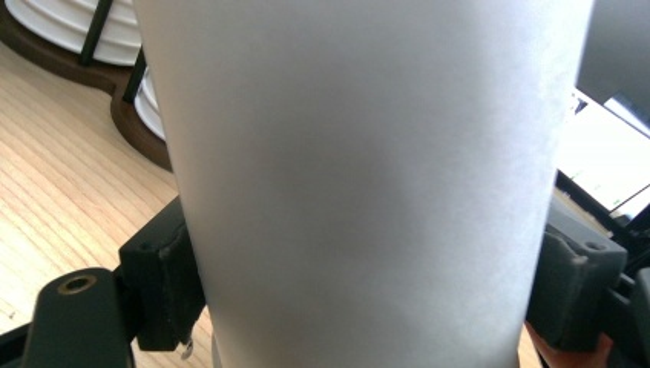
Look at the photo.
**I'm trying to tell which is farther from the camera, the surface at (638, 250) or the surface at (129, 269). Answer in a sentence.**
Of the pair the surface at (638, 250) and the surface at (129, 269), the one farther out is the surface at (638, 250).

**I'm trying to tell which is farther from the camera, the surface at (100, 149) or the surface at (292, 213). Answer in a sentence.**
Of the pair the surface at (100, 149) and the surface at (292, 213), the one farther out is the surface at (100, 149).

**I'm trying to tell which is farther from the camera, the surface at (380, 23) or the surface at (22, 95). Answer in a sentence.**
Of the pair the surface at (380, 23) and the surface at (22, 95), the one farther out is the surface at (22, 95).

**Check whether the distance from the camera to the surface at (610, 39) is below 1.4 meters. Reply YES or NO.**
NO

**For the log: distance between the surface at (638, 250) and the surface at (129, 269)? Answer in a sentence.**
Measured in 3D, the distance from the surface at (638, 250) to the surface at (129, 269) is 1.557 meters.

